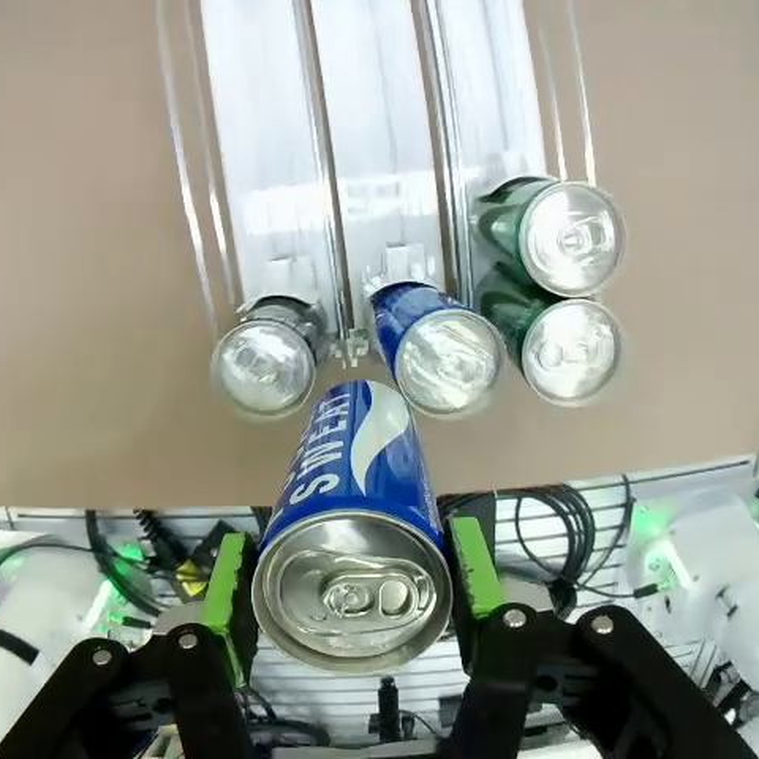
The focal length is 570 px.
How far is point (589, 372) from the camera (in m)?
0.25
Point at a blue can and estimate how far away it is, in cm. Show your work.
Position in the image: (441, 351)
Edges: (391, 369), (486, 319)
Apparent size = sqrt((486 - 391)^2 + (369 - 319)^2) = 107 px
Actual size: about 5.1 cm
Depth = focal length * actual size / apparent size = 570 * 5.1 / 107 = 27.2 cm
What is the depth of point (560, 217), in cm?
22.7
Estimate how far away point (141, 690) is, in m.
0.09
